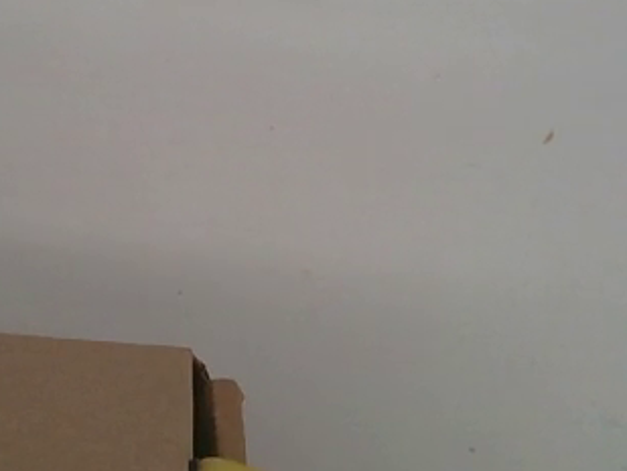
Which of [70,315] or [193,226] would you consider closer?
[70,315]

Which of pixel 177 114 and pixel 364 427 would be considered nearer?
pixel 364 427

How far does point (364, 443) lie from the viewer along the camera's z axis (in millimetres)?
185

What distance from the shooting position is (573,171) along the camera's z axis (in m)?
0.24

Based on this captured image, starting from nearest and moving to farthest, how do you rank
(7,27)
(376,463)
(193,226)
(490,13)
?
(376,463), (193,226), (7,27), (490,13)

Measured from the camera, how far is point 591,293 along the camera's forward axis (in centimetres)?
22.0

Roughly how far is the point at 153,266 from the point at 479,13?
0.477 feet

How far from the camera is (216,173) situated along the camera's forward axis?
216 millimetres

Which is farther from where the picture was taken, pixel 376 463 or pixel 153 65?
pixel 153 65

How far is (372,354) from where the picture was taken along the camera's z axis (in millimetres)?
197

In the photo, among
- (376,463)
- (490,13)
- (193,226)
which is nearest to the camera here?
(376,463)

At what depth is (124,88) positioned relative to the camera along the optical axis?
0.23 meters

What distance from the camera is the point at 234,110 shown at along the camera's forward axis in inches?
9.02

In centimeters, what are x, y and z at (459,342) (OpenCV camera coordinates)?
(3.5, 2.6, 20.4)

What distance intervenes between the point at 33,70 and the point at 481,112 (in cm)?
13.4

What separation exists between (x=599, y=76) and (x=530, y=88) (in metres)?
0.03

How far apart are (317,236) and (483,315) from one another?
4.6 cm

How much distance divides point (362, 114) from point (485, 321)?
0.07 metres

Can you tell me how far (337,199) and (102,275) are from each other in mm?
67

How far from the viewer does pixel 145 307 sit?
191mm

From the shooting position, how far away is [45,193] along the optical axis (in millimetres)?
202

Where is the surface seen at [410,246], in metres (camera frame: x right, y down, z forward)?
(0.025, 0.003, 0.216)

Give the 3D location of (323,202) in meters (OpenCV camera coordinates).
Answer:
(0.002, -0.009, 0.218)
